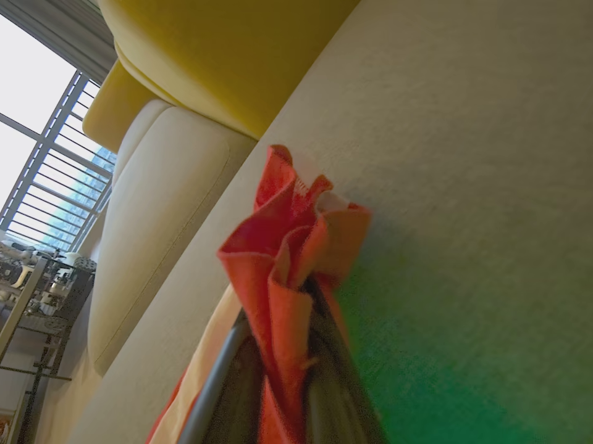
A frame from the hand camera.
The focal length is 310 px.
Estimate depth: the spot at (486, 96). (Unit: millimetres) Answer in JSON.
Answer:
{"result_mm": 153}
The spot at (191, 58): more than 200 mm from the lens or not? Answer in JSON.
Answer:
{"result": true}
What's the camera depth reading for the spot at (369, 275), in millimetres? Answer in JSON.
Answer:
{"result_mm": 154}
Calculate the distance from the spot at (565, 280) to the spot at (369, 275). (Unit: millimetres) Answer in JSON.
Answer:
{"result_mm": 74}
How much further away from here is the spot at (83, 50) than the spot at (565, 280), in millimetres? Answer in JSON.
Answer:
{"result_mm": 2120}
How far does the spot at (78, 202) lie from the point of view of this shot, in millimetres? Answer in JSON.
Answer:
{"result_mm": 2731}
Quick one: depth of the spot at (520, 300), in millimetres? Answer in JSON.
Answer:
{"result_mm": 107}
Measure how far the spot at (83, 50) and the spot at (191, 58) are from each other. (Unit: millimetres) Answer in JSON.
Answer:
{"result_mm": 2638}
